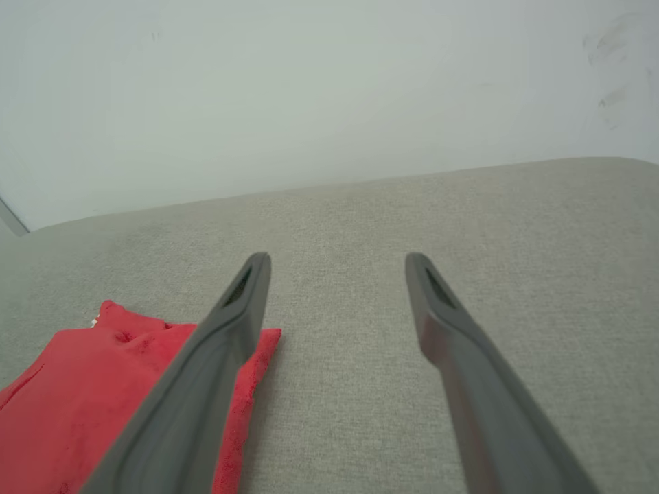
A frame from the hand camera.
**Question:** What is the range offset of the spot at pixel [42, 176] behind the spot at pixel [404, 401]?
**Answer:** 23.8 in

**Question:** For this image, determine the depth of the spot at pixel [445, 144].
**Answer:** 24.5 in

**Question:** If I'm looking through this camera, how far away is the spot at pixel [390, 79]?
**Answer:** 22.5 in

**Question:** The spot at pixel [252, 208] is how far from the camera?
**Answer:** 19.1 in

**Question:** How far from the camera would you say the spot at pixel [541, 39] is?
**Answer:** 19.8 in

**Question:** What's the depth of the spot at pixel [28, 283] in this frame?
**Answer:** 17.6 in

